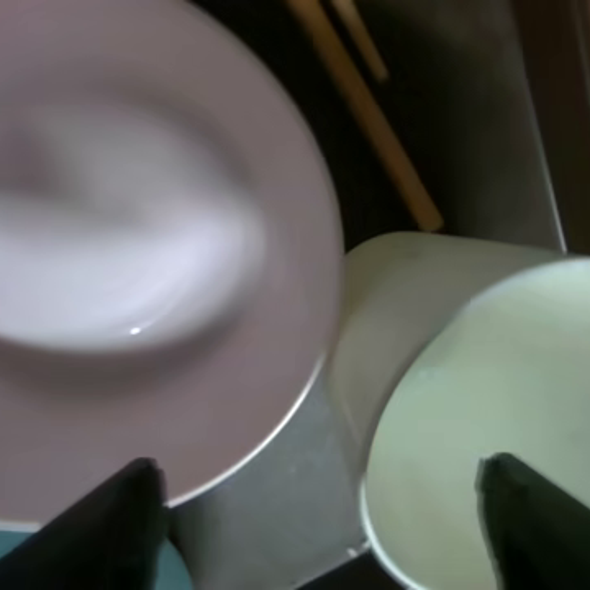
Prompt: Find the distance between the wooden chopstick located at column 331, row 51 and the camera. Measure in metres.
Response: 0.145

